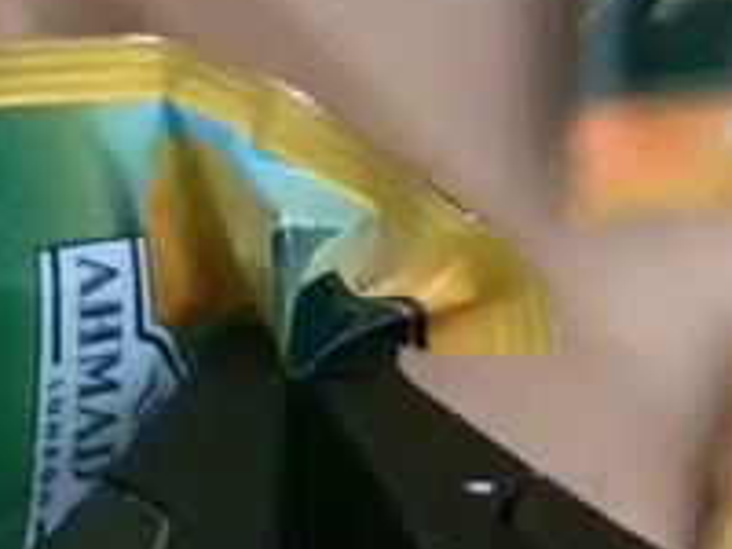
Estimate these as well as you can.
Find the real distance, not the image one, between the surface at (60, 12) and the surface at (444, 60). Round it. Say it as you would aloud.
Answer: four centimetres
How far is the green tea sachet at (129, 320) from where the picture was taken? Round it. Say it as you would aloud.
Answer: eleven centimetres
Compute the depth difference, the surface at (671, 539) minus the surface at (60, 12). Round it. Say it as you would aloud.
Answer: three centimetres
